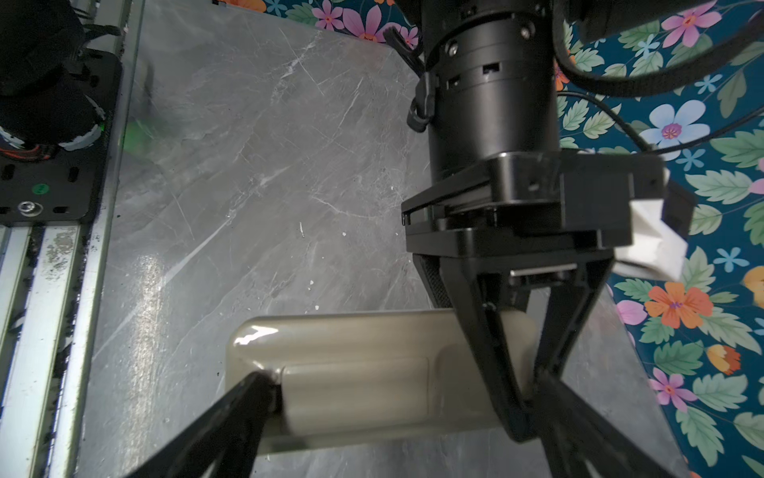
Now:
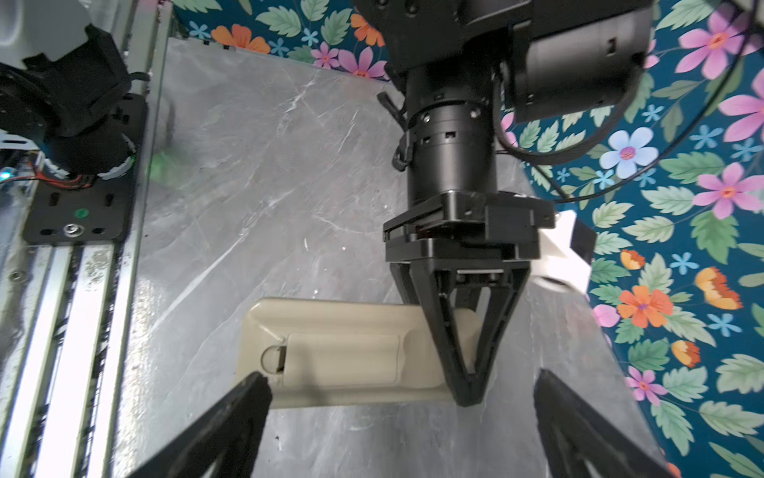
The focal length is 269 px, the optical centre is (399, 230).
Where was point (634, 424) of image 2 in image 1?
[658, 431]
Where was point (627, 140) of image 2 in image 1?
[672, 115]
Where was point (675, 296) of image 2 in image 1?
[717, 296]
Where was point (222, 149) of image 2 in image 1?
[208, 118]
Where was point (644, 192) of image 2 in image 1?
[688, 177]
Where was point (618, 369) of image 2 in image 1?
[641, 370]
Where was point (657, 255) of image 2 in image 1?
[698, 249]
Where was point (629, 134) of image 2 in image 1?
[676, 109]
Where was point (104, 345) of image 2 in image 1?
[68, 341]
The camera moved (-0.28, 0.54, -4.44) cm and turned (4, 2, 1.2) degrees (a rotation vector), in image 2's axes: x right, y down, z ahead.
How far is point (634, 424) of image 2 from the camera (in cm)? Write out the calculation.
In image 1: (658, 431)
Lens distortion: small, but non-square pixels can throw off triangulation
Depth by eye ≈ 45.8 cm
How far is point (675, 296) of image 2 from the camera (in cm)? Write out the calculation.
In image 1: (717, 296)
Lens distortion: small
With the camera's turn undone = (717, 296) rotated by (-4, -2, -1.2) degrees = (702, 307)
Disparity in x = 702 - 675 = 27 px
Pixels from centre = 702 - 399 = 303 px
Depth = (focal length · move right - pixels from centre · move ahead) / disparity = (269 · (-0.28) - 303 · (-4.44)) / 27 = (-75.32 - (-1345.32)) / 27 = 1270 / 27 = 47.0 cm
